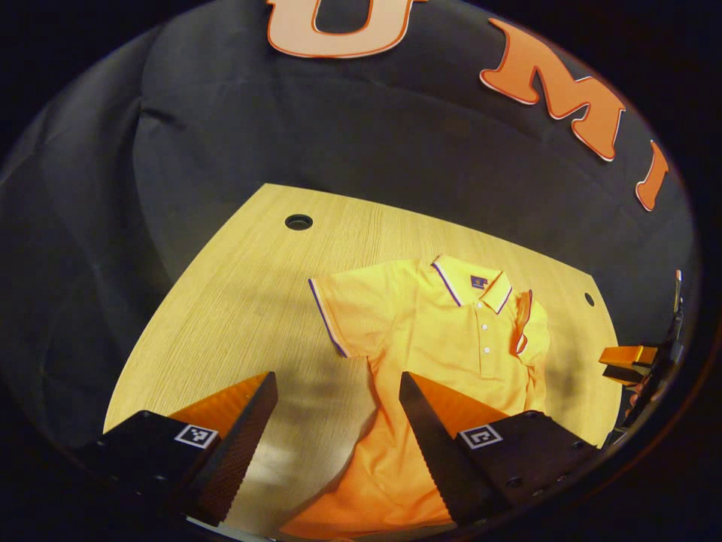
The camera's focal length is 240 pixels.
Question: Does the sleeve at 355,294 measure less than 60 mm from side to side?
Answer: no

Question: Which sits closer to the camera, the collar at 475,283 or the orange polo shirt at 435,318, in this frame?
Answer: The orange polo shirt is the nearer one.

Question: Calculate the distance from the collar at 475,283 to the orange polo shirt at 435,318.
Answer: Approximately 130 mm.

